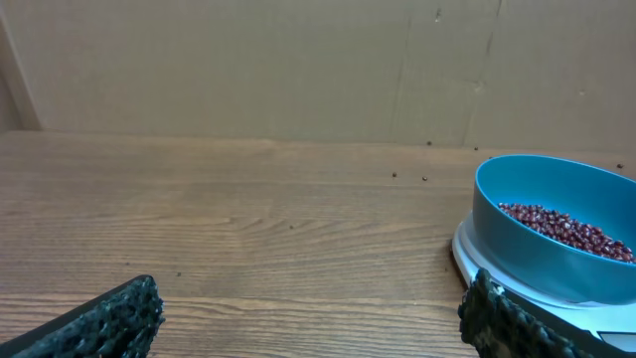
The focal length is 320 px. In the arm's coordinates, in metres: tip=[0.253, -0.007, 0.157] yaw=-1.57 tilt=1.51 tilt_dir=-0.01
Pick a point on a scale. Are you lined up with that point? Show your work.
Scale: pixel (606, 319)
Spot straight below the gripper: below the picture
Offset right in the picture ≈ 0.247 m
Offset up in the picture ≈ 0.108 m
Picture right, in the arm's axes = (cos(yaw), sin(yaw)) = (cos(-1.57), sin(-1.57)) = (0.001, -1.000)
Picture up, in the arm's axes = (-sin(yaw), cos(yaw)) = (1.000, 0.001)
Move = offset right × picture right + offset up × picture up = 0.247 × (0.001, -1.000) + 0.108 × (1.000, 0.001) = (0.108, -0.247) m
New position = tip + move = (0.253, -0.007) + (0.108, -0.247) = (0.361, -0.254) m
Length of the move = √(0.108² + (-0.247)²) = 0.270 m
Lined up (within 0.02 m)? 0.270 ≥ 0.02, so no
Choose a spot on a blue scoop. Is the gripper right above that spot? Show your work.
Blue scoop: pixel (561, 184)
Spot straight below the gripper: below the picture
Offset right in the picture ≈ 0.267 m
Offset up in the picture ≈ 0.232 m
Picture right, in the arm's axes = (cos(yaw), sin(yaw)) = (cos(-1.57), sin(-1.57)) = (0.001, -1.000)
Picture up, in the arm's axes = (-sin(yaw), cos(yaw)) = (1.000, 0.001)
Move = offset right × picture right + offset up × picture up = 0.267 × (0.001, -1.000) + 0.232 × (1.000, 0.001) = (0.232, -0.267) m
New position = tip + move = (0.253, -0.007) + (0.232, -0.267) = (0.485, -0.274) m
Length of the move = √(0.232² + (-0.267)²) = 0.354 m
Lined up (within 0.02 m)? 0.354 ≥ 0.02, so no
